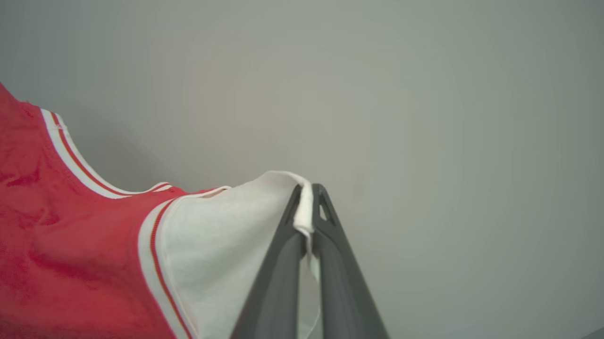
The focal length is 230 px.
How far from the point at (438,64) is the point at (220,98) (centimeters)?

Close to 23.3 centimeters.

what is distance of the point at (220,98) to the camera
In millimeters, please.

Looks like 277 millimeters.

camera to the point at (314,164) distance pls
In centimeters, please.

It's about 30.3 centimeters away.

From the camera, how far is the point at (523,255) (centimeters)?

Roughly 28.5 centimeters.

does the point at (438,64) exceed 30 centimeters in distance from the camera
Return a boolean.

false

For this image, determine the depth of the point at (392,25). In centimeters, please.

The depth is 20.1 centimeters.

